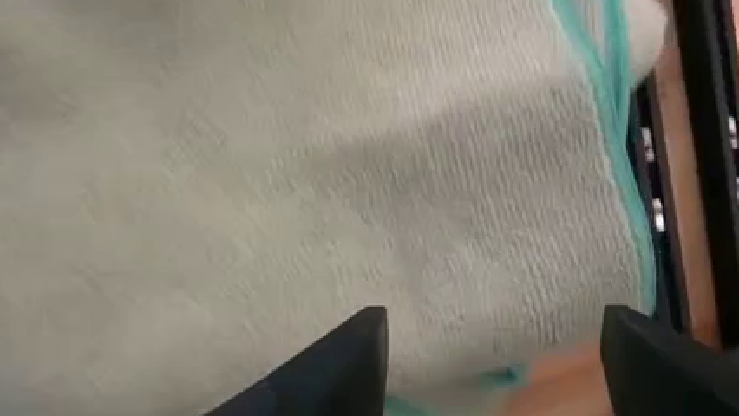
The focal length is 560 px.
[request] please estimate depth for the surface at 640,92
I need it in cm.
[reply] ~27.1 cm.
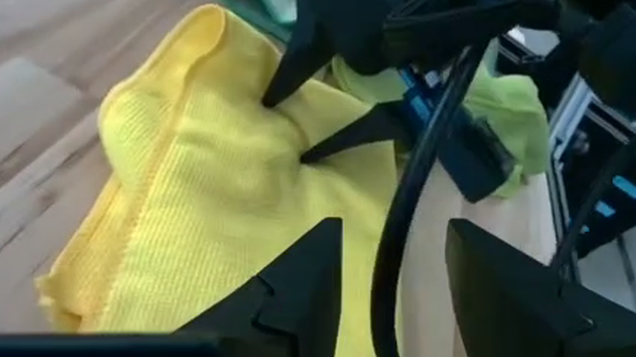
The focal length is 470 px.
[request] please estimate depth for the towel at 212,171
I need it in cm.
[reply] ~23.6 cm.
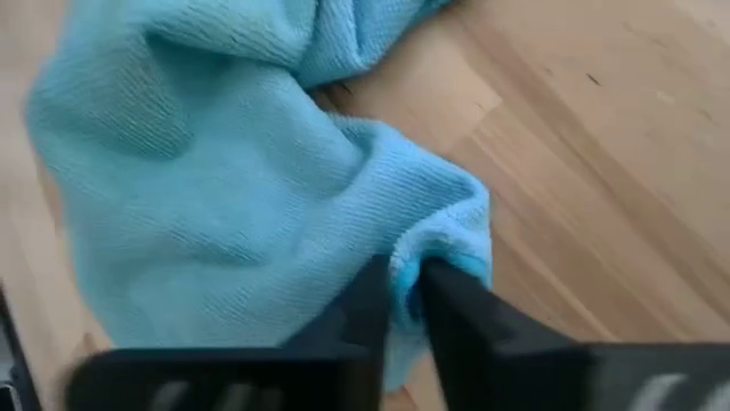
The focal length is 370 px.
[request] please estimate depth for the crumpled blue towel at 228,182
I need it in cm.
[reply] ~13.0 cm.
